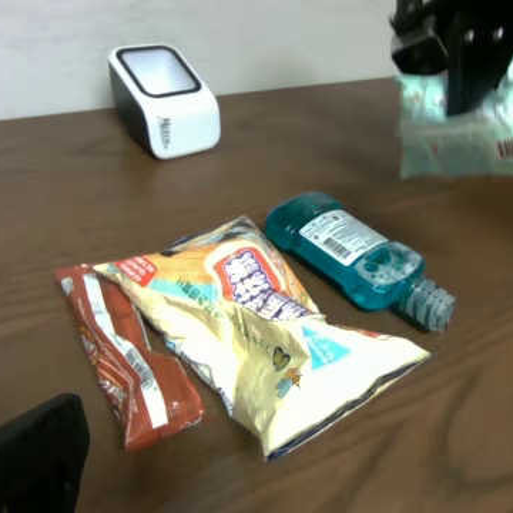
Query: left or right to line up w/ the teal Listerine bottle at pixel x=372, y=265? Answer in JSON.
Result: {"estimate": "right"}
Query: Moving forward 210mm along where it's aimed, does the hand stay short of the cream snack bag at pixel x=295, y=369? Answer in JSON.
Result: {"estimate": false}
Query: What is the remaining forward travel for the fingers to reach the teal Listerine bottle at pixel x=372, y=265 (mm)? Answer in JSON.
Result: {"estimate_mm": 256}
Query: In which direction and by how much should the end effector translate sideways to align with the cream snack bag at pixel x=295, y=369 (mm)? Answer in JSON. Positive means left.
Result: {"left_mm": 4}
